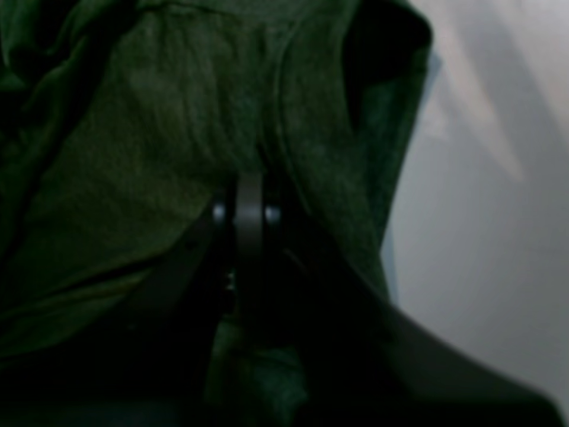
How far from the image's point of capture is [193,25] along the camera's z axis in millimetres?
165

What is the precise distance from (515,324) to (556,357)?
0.012 metres

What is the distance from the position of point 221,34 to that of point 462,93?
0.112 meters

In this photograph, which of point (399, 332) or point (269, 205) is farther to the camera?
point (269, 205)

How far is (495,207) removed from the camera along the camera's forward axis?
0.340 feet

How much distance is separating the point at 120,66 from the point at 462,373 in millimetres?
222

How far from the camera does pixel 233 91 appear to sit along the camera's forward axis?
0.497 feet

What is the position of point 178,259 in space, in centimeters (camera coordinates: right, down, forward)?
(-2.5, 1.1, 7.5)

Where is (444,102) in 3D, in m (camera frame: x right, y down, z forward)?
(0.051, -0.036, 0.109)

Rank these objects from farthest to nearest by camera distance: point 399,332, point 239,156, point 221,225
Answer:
point 239,156
point 221,225
point 399,332

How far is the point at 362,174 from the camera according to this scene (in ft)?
0.382

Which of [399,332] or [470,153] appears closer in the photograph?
[399,332]

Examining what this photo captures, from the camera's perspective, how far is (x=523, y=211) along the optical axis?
10.0 centimetres

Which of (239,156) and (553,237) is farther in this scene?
(239,156)

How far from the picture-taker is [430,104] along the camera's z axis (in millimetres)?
111

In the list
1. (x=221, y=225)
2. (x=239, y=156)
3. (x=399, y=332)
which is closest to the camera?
(x=399, y=332)

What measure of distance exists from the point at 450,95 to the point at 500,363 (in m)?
0.084

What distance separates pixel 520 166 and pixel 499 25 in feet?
0.139

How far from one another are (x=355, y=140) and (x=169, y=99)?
10.9 cm

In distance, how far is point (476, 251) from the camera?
0.107 meters

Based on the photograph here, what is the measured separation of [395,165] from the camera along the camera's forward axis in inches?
4.66

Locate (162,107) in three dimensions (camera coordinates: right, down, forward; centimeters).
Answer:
(-6.7, -5.8, 17.3)

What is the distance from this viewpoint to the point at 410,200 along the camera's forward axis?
0.378ft
